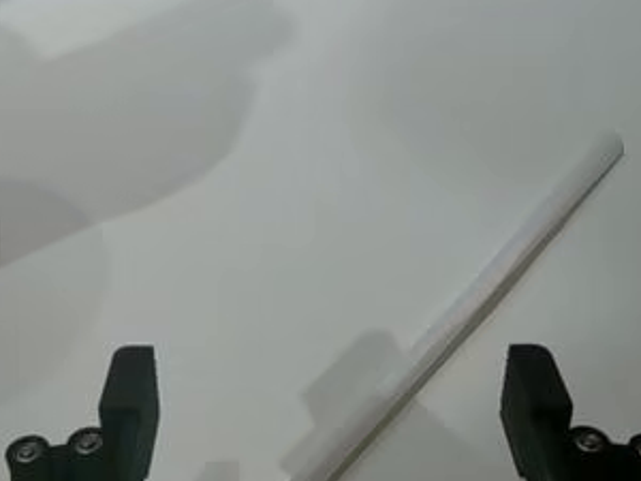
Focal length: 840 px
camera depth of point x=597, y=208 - 274 mm
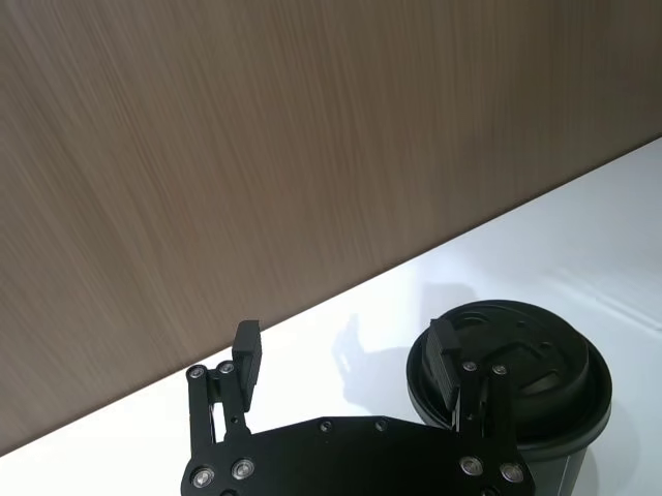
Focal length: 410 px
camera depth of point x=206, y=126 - 336 mm
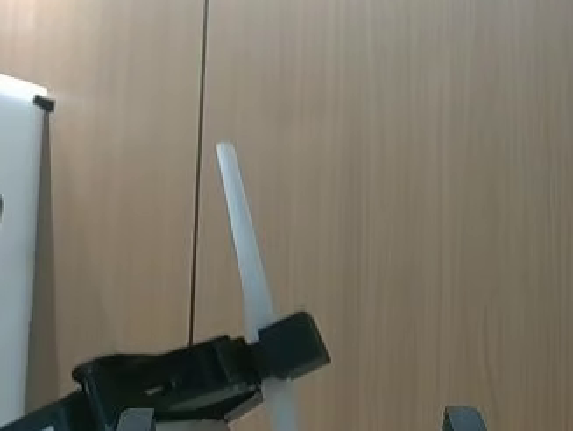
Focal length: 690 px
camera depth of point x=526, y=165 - 494 mm
